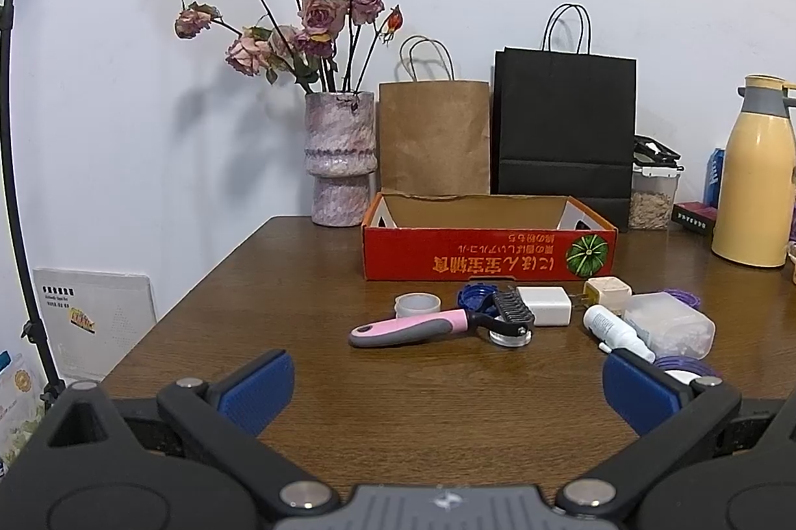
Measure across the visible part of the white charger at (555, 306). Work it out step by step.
True span ≈ 4.7 cm
Opposite edges: (527, 306), (572, 306)
Span in pixels = 572 − 527 = 45 px
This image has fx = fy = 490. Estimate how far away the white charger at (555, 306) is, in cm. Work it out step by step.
Distance from the camera = focal length × true span ÷ span in pixels = 490 × 4.7 ÷ 45 = 51.2 cm
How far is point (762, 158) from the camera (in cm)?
64.1
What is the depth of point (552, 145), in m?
0.83
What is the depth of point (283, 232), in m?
0.81
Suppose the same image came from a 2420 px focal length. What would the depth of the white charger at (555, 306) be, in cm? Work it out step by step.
Distance from the camera = focal length × true span ÷ span in pixels = 2420 × 4.7 ÷ 45 = 252.8 cm
